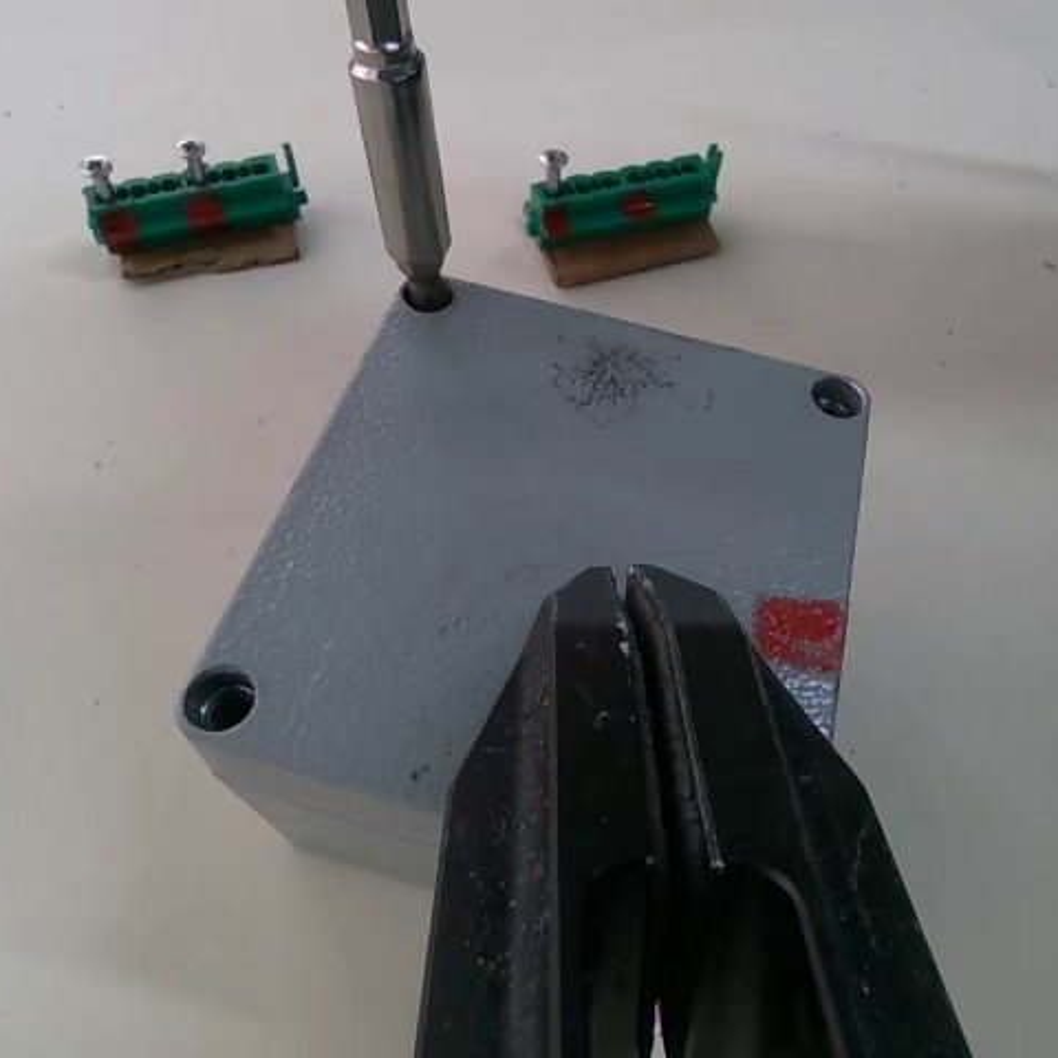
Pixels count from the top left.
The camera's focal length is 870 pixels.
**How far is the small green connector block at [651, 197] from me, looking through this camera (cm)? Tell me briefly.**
I'd say 20.9 cm.

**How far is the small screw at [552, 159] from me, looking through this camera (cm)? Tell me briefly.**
I'd say 19.8 cm.

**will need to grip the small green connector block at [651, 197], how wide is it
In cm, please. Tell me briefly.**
Somewhere near 1.5 cm.

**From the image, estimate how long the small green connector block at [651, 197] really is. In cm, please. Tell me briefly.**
It's about 4.7 cm long.

